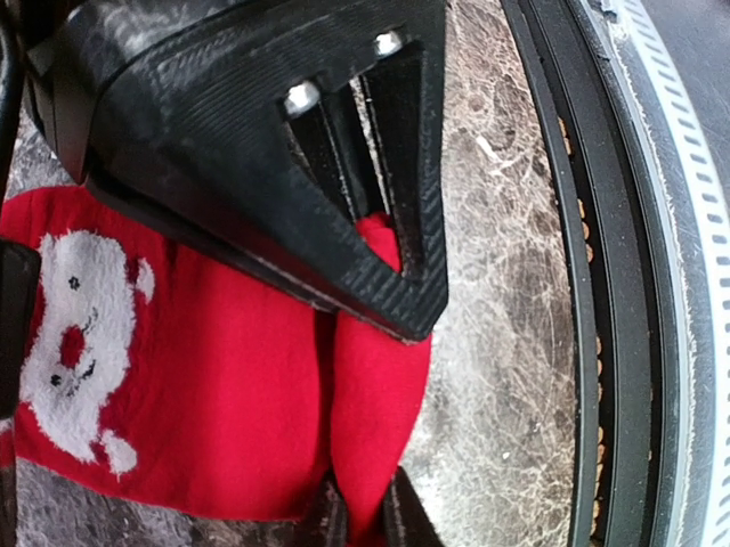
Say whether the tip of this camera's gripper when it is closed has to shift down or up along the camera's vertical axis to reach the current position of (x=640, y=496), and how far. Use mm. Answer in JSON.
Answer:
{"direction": "down", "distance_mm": 34}

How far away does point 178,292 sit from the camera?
0.094 m

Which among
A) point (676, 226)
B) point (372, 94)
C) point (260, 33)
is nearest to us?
point (260, 33)

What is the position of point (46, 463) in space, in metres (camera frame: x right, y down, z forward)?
(-0.089, 0.054, 0.079)

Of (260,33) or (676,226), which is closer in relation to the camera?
(260,33)

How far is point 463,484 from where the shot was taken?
0.101 meters

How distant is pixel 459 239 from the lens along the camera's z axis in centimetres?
11.7

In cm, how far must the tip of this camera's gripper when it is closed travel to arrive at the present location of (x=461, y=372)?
4.1

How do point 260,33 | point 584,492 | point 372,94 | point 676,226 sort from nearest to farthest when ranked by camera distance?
1. point 260,33
2. point 372,94
3. point 584,492
4. point 676,226

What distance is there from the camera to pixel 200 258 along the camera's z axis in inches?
3.74

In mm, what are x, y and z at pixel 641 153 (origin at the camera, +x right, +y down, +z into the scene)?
(129, -55, 138)

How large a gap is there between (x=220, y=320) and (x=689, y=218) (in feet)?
0.635

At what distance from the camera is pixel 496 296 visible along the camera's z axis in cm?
11.5

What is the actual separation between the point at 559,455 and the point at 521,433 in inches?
0.72

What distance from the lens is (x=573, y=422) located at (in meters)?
0.110

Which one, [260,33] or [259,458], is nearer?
[260,33]

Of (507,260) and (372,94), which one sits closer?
(372,94)

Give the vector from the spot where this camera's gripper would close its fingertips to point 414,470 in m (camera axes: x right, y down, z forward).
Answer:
(0.014, 0.003, 0.010)

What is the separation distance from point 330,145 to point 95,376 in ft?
0.282

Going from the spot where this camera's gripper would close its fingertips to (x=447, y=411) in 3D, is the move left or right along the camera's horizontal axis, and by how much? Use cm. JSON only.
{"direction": "right", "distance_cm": 2.4}

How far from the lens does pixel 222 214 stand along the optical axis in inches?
1.84

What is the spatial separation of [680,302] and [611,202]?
5.3 cm

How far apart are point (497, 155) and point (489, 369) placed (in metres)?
0.072

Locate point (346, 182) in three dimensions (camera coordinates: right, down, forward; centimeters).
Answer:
(-0.2, -2.0, 8.4)

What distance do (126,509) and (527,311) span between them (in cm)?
13.6

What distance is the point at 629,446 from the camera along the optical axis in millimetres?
110

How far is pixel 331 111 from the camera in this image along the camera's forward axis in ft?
0.261
